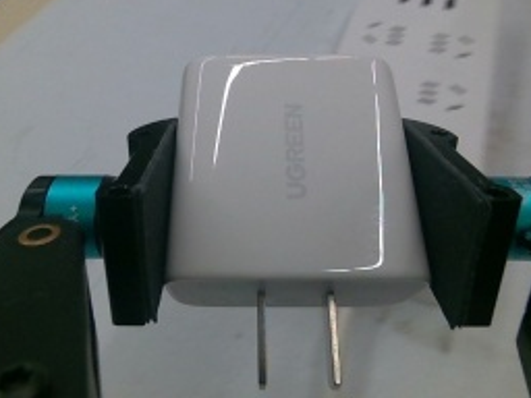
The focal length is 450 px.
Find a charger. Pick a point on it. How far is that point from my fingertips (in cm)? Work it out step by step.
Where the fingertips would meet: at (285, 179), depth ≈ 11.4 cm
Charger: at (297, 224), depth ≈ 9.0 cm
Forward = object depth - fingertip depth = 9.0 - 11.4 = -2.4 cm
Right of the fingertips ≈ 0.0 cm
Down from the fingertips ≈ 0.8 cm
Distance = sqrt(forward^2 + right^2 + down^2) = sqrt((-2.4)^2 + 0.0^2 + 0.8^2) = 2.5 cm
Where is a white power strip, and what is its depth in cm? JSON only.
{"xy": [422, 25], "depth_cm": 27.6}
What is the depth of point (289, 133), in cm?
10.0
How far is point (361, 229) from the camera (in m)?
0.089
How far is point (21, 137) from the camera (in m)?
0.293
